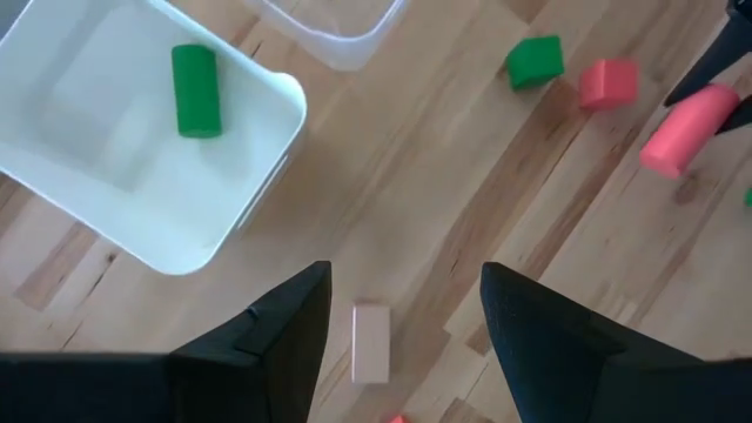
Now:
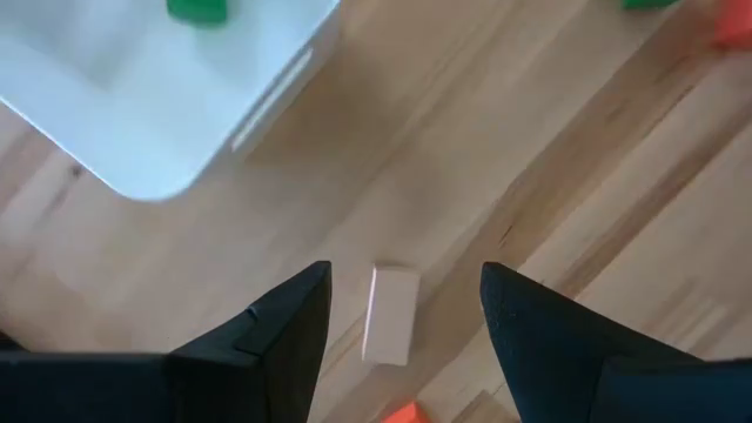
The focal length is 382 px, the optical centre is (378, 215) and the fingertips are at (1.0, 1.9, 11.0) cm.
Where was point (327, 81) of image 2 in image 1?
[300, 168]
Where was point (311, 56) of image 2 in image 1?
[288, 155]
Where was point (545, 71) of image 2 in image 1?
[465, 138]
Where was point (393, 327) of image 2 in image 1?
[374, 353]
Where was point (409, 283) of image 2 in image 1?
[382, 315]
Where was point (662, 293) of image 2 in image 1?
[584, 296]
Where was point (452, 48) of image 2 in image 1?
[393, 130]
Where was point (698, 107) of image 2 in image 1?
[581, 153]
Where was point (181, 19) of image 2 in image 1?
[189, 139]
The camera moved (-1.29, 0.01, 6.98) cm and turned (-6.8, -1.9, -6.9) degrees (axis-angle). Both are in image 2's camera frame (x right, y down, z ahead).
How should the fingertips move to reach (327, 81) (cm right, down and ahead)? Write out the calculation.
Same point in image 1: (300, 168)
Lens distortion: small
With the camera's turn undone = (300, 168) rotated by (6.8, 1.9, 6.9) degrees = (320, 113)
Parallax in y = 113 − 81 = 32 px
Pixels from centre = 113 − 215 = -102 px
Depth = (focal length × move down − pixels from centre × move ahead) / parallax = (382 × 0.01 − (-102) × 6.98) / 32 = (3.82 − (-711.96)) / 32 = 715.78 / 32 = 22.4 cm
Right of the camera = (x − centre x) × depth / focal length = (327 − 378) × 22.4 / 382 = -3.0 cm
Down from the camera = (y − centre y) × depth / focal length = (81 − 215) × 22.4 / 382 = -7.9 cm
From the fingertips = (right, down, depth) − fingertips = (-3.0, -7.9, 22.4) − (1.0, 1.9, 11.0) = (-4.0, -9.8, 11.4) cm
Between the fingers? no
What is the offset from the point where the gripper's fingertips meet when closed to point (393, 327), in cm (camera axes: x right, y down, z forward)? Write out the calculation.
Same point in image 1: (374, 353)
Lens distortion: small
With the camera's turn undone = (374, 353) rotated by (6.8, 1.9, 6.9) degrees = (373, 303)
Parallax in y = 303 − 327 = -24 px
Pixels from centre = 303 − 215 = 88 px
Depth = (focal length × move down − pixels from centre × move ahead) / parallax = (382 × 0.01 − 88 × 6.98) / (-24) = (3.82 − 614.24) / (-24) = -610.42 / (-24) = 25.4 cm
Right of the camera = (x − centre x) × depth / focal length = (393 − 378) × 25.4 / 382 = 1.0 cm
Down from the camera = (y − centre y) × depth / focal length = (327 − 215) × 25.4 / 382 = 7.4 cm
From the fingertips = (right, down, depth) − fingertips = (1.0, 7.4, 25.4) − (1.0, 1.9, 11.0) = (0.0, 5.5, 14.4) cm
Between the fingers? no
